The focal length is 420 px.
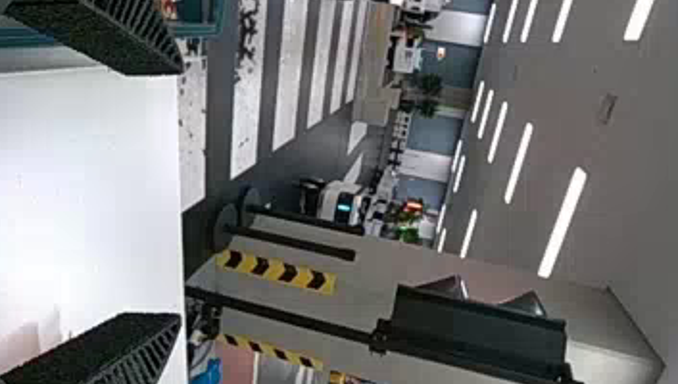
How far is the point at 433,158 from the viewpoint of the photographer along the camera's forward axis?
50.548 feet

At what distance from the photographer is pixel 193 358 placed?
8.492 feet

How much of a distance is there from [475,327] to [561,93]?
428.4cm

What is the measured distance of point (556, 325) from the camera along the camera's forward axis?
5.634 ft

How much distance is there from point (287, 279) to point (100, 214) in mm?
2197

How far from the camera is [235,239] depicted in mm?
2901

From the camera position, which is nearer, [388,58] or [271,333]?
[271,333]

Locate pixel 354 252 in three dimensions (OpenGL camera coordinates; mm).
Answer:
(95, -372, -2558)

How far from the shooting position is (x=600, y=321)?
102.10 inches

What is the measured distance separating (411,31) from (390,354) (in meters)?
7.818

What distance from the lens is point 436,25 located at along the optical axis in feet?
47.424

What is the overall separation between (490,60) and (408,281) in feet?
34.166

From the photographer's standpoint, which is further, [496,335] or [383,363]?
[383,363]

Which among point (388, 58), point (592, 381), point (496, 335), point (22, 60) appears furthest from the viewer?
point (388, 58)

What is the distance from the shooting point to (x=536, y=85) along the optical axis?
245.14 inches

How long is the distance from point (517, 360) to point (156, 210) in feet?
5.388

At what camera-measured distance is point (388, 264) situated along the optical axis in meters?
2.962

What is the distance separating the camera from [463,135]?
553.32 inches

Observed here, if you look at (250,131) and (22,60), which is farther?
(250,131)

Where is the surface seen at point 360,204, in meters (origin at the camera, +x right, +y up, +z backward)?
(0.222, -0.131, -4.374)

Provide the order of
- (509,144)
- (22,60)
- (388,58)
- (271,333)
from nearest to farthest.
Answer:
(22,60)
(271,333)
(509,144)
(388,58)

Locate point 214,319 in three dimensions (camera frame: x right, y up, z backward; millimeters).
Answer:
(-832, -854, -2767)

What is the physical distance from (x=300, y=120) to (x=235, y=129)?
142.3 cm
